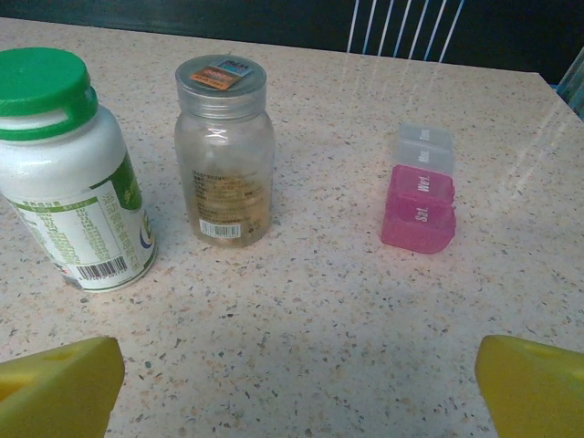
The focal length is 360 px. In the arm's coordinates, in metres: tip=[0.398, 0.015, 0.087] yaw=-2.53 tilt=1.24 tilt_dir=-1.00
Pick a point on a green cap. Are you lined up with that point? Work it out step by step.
Green cap: pixel (43, 79)
Going straight down, the gripper lands at: (280, 434)
Gap right in the picture ≈ -0.087 m
Gap up in the picture ≈ 0.076 m
Picture right, in the arm's axes = (cos(yaw), sin(yaw)) = (cos(-2.53), sin(-2.53)) = (-0.819, -0.574)
Picture up, in the arm's axes = (-sin(yaw), cos(yaw)) = (0.574, -0.819)
Move = gap right × picture right + gap up × picture up = -0.087 × (-0.819, -0.574) + 0.076 × (0.574, -0.819) = (0.115, -0.012) m
Target = tip + move = (0.398, 0.015) + (0.115, -0.012) = (0.513, 0.003) m
Distance to move = √(0.115² + (-0.012)²) = 0.116 m
Lined up (within 0.02 m)? 0.116 ≥ 0.02, so no
